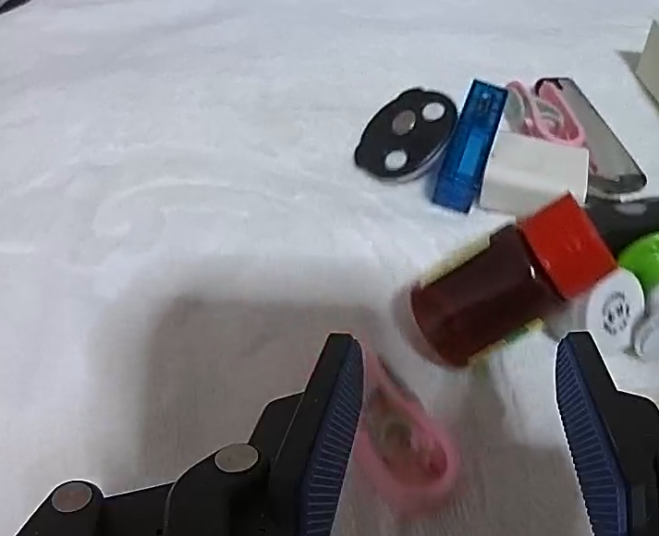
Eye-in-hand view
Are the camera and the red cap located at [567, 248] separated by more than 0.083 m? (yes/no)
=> yes
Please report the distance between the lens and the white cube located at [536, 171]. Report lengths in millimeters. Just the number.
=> 199
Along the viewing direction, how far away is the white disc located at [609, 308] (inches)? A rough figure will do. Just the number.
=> 6
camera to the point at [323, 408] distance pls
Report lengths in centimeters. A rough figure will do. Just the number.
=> 10
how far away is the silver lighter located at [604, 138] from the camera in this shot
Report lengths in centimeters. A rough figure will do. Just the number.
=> 22
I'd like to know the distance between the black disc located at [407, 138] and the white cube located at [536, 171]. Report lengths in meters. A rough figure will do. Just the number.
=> 0.05
